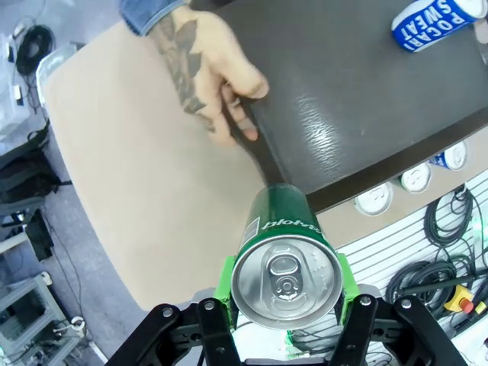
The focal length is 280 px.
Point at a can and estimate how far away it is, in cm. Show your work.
Pixel: (287, 274)
Opposite edges: (231, 286), (324, 237)
Size in pixels = √((324 - 231)² + (286 - 237)²) = 105 px
Actual size ≈ 4.4 cm
Distance from the camera = focal length · actual size / size in pixels = 280 · 4.4 / 105 = 11.7 cm
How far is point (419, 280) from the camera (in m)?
0.63
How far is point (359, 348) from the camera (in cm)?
7.3
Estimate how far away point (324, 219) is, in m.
0.50
